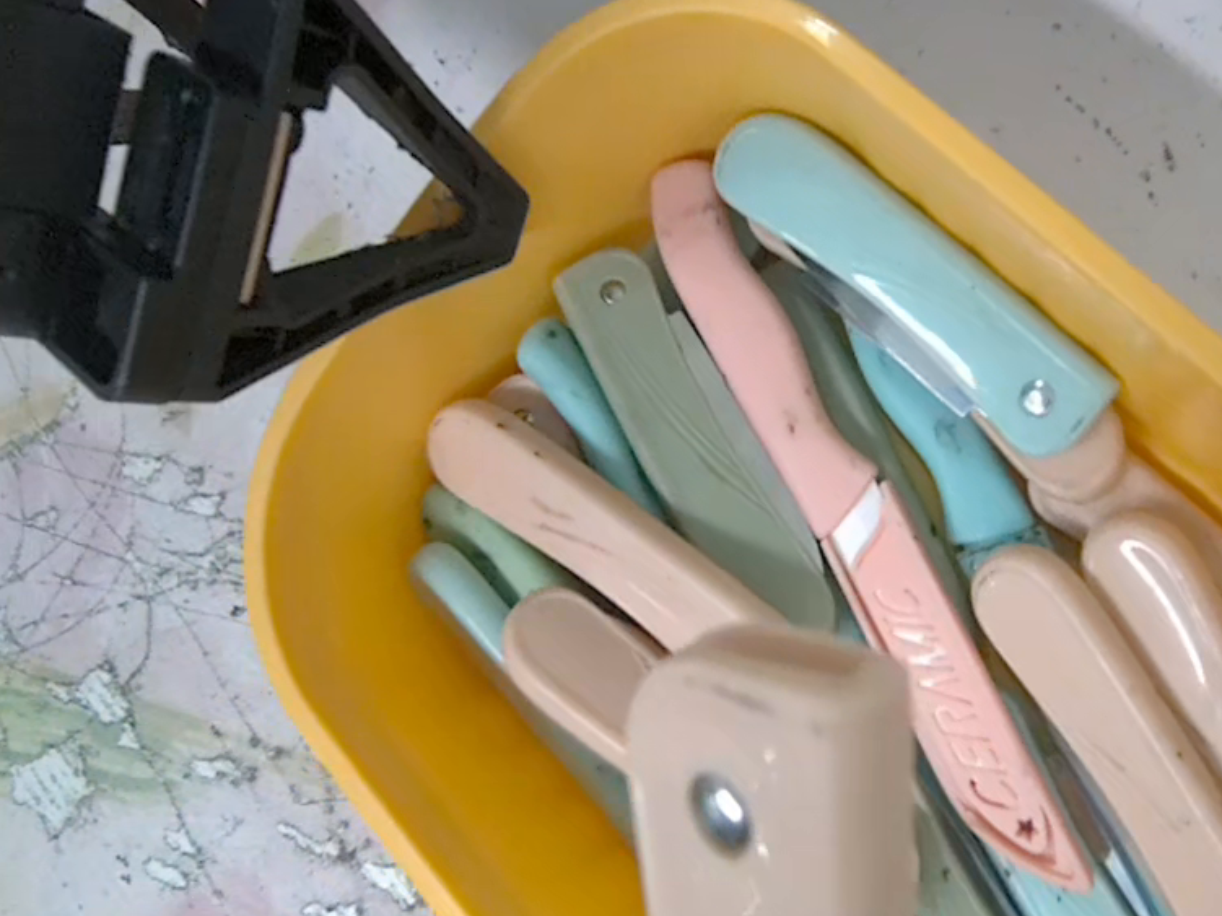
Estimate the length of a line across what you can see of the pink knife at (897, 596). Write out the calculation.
Physical size ≈ 16.1 cm
Opposite edges: (676, 186), (1051, 882)
Size in the image = √((1051 - 676)² + (882 - 186)²) = 791 px
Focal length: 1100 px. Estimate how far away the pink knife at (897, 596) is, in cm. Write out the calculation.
Depth = focal length × physical size / size in the image = 1100 × 16.1 / 791 = 22.4 cm
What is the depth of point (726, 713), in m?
0.07
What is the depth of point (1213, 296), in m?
0.24
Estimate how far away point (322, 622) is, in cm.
23.4
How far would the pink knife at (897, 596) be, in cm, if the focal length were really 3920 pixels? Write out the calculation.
Depth = focal length × physical size / size in the image = 3920 × 16.1 / 791 = 79.8 cm
